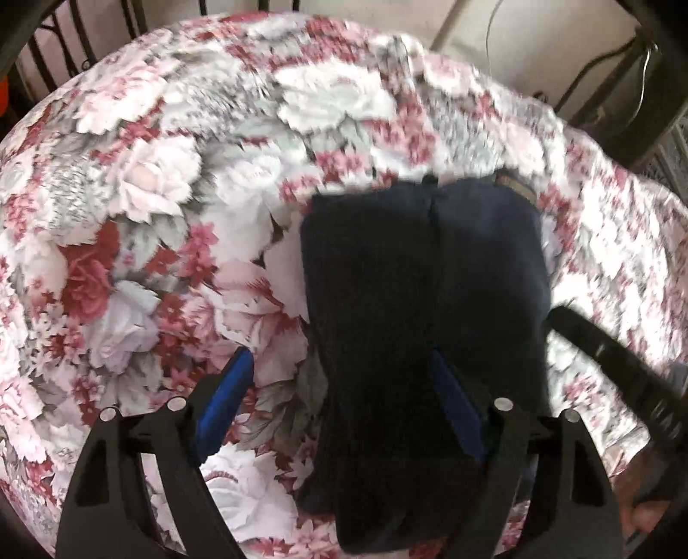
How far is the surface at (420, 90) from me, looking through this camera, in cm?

Seen from the camera, the surface at (420, 90) lies at a depth of 18.7 centimeters.

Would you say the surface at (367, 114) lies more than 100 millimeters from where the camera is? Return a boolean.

True

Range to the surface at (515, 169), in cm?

The z-distance from the camera to the surface at (515, 169) is 19.7 centimeters.

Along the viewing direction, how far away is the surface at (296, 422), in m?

In this image, the depth of the surface at (296, 422) is roughly 0.130 meters.

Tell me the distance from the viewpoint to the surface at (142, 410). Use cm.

The camera is separated from the surface at (142, 410) by 10.6 centimeters.

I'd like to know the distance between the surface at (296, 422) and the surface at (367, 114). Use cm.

The surface at (296, 422) and the surface at (367, 114) are 22.2 centimeters apart.

